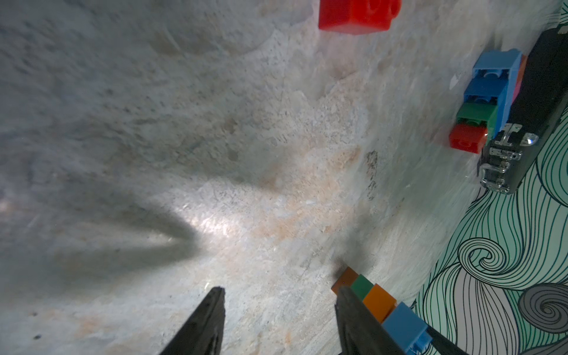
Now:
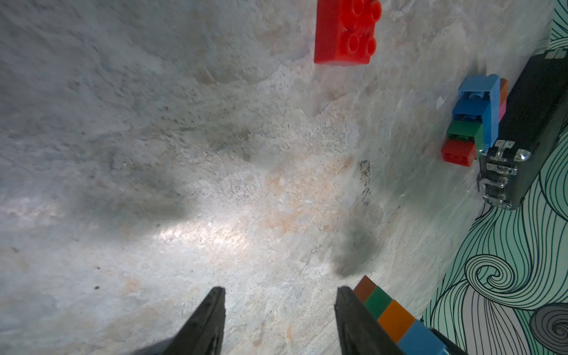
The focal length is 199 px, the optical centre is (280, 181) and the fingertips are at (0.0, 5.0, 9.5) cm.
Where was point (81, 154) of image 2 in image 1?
out of view
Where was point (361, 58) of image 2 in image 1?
[381, 21]
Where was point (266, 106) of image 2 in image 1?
[256, 87]
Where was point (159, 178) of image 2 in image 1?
[111, 190]
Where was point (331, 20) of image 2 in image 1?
out of view
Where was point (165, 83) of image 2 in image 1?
[104, 53]
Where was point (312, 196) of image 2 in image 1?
[314, 196]
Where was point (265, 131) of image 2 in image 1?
[256, 120]
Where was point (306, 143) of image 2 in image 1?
[307, 134]
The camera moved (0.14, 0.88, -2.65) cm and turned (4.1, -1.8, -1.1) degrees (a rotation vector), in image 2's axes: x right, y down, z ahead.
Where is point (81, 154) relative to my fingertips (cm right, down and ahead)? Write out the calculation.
Match in image 1: out of view, so can't triangulate
Estimated depth ~ 8.3 cm
Right of the camera = (x - centre x) * depth / focal length = (81 - 280) * 8.3 / 199 = -8.3 cm
Down from the camera = (y - centre y) * depth / focal length = (154 - 181) * 8.3 / 199 = -1.1 cm
From the fingertips = (right, down, depth) - fingertips = (-8.3, -1.1, 8.3) - (0.0, 5.0, 9.5) = (-8.3, -6.1, -1.2) cm
Between the fingers? no
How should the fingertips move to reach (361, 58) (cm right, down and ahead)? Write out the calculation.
Match in image 1: (381, 21)
Lens distortion: small
Without the rotation = (381, 21) rotated by (-4.1, 1.8, 1.1) degrees = (386, 43)
Parallax in x = 386 - 361 = 25 px
Pixels from centre = 386 - 280 = 106 px
Depth = (focal length * move right - pixels from centre * move ahead) / parallax = (199 * 0.14 - 106 * (-2.65)) / 25 = (27.86 - (-280.9)) / 25 = 308.76 / 25 = 12.4 cm
Right of the camera ~ 5.1 cm
Down from the camera ~ -7.2 cm
From the fingertips = (right, down, depth) - fingertips = (5.1, -7.2, 12.4) - (0.0, 5.0, 9.5) = (5.1, -12.2, 2.9) cm
Between the fingers? no
